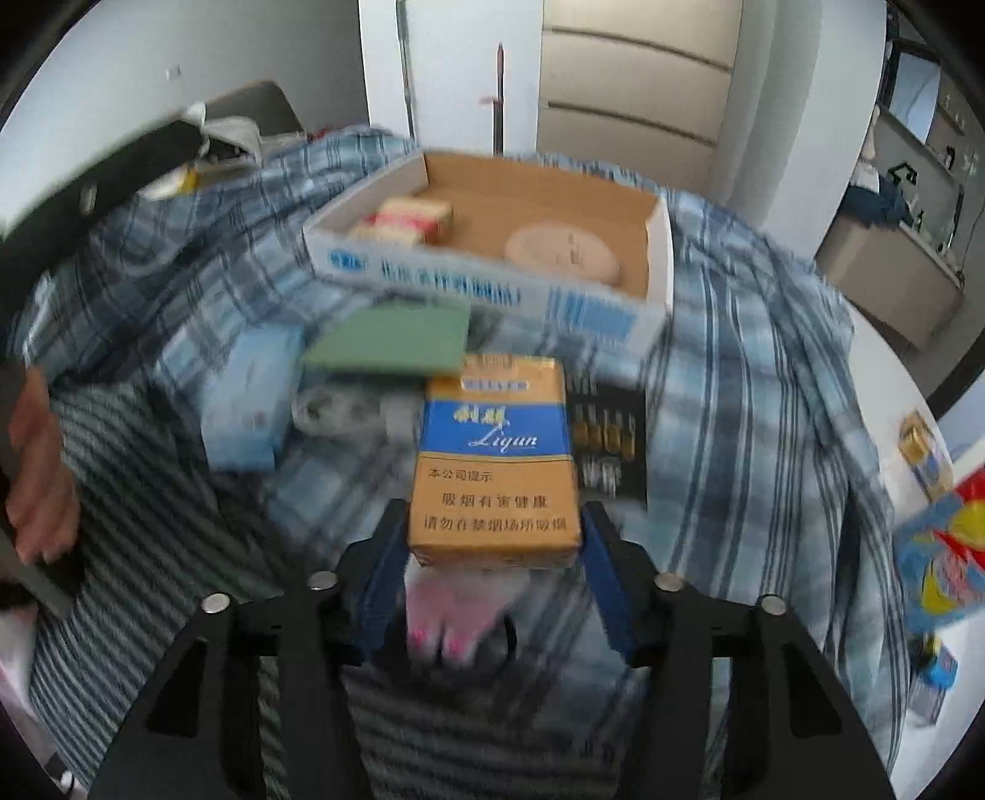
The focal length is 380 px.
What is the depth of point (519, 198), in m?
0.324
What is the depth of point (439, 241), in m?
0.268
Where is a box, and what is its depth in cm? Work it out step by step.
Pixel: (494, 498)
Opposite edges: (417, 460), (572, 462)
Size in the image = sqrt((572 - 417)^2 + (462 - 460)^2) = 155 px
Physical size ≈ 4.9 cm
Distance = focal length * physical size / size in the image = 380 * 4.9 / 155 = 12.0 cm
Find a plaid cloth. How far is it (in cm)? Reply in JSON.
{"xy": [767, 495], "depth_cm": 15.7}
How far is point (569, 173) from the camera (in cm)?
29.0
